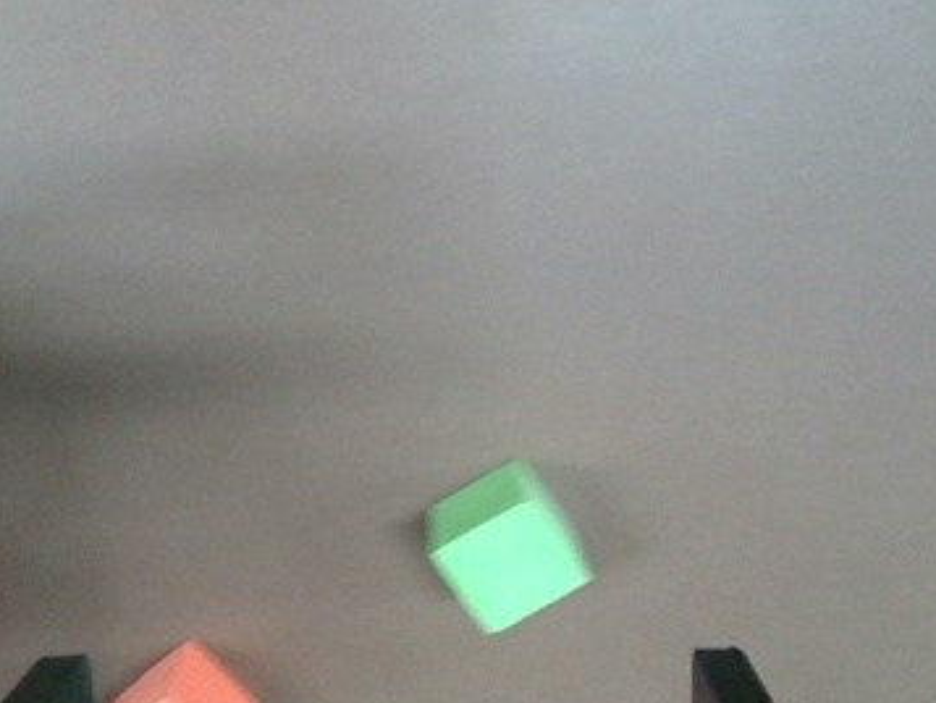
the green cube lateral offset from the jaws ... 0.04 m right
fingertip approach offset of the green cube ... 0.36 m
